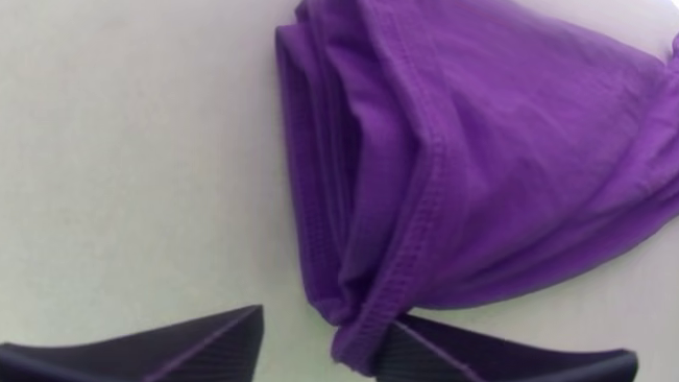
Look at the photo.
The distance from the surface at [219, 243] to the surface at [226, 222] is 8 millimetres.
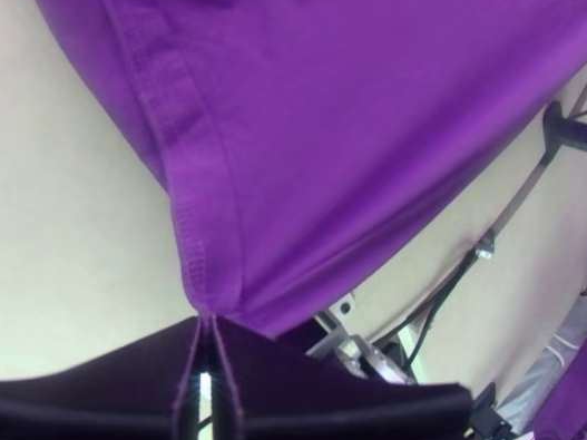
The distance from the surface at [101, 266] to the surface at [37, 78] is 97 millimetres.
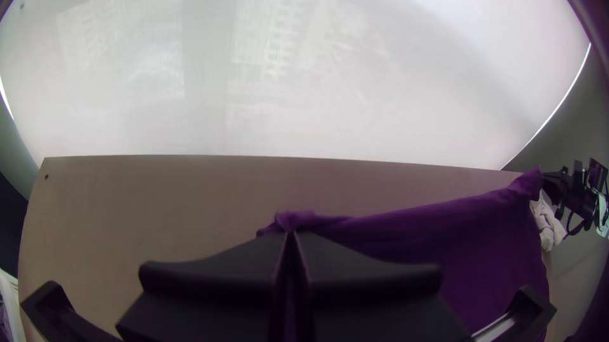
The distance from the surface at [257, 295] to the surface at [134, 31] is 356 millimetres.
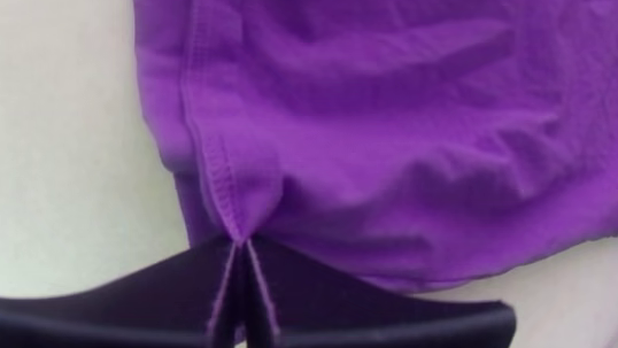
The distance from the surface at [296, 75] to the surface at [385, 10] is 47 millimetres.
